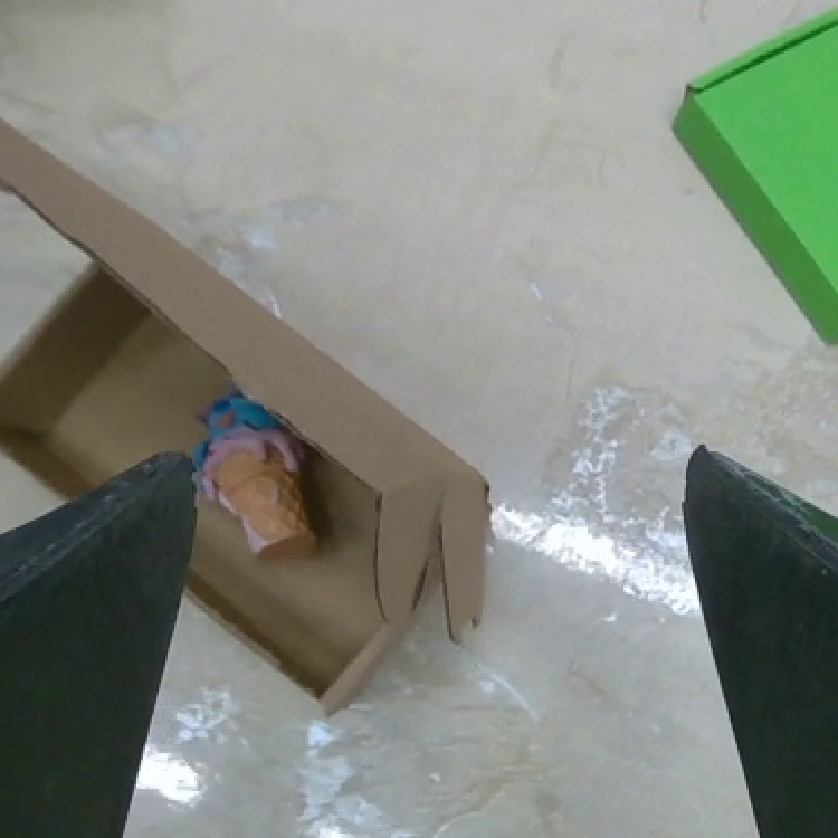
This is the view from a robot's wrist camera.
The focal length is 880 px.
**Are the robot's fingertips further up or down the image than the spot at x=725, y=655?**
Up

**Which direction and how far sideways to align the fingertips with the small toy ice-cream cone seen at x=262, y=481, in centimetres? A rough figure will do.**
7 to the left

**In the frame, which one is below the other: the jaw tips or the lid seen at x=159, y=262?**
The jaw tips

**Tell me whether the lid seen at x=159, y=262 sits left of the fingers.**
Yes

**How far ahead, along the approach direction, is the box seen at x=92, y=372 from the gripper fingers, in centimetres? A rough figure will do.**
16

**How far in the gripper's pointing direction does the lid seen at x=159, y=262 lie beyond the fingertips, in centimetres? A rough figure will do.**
10

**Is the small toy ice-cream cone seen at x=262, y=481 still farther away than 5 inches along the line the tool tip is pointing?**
No

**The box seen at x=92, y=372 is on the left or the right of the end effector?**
left

